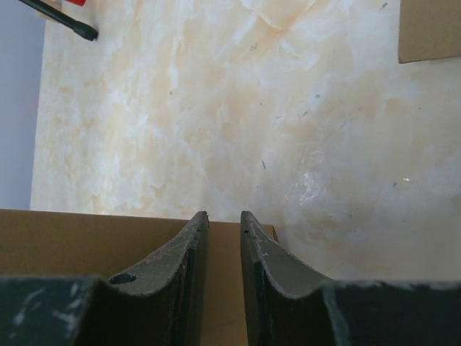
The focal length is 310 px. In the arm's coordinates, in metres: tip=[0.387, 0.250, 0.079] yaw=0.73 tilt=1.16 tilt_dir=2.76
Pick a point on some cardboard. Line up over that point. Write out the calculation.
Cardboard: pixel (449, 28)
Where the gripper would land: (296, 215)
Error right in the picture ≈ 0.086 m
Error up in the picture ≈ 0.080 m
Picture right, in the arm's axes = (cos(yaw), sin(yaw)) = (cos(0.73), sin(0.73)) = (0.745, 0.667)
Picture up, in the arm's axes = (-sin(yaw), cos(yaw)) = (-0.667, 0.745)
Move = error right × picture right + error up × picture up = 0.086 × (0.745, 0.667) + 0.080 × (-0.667, 0.745) = (0.011, 0.117) m
Target = tip + move = (0.387, 0.250) + (0.011, 0.117) = (0.398, 0.367) m
Distance to move = √(0.011² + 0.117²) = 0.118 m
Lined up before moving (within 0.02 m)? 0.118 ≥ 0.02, so no
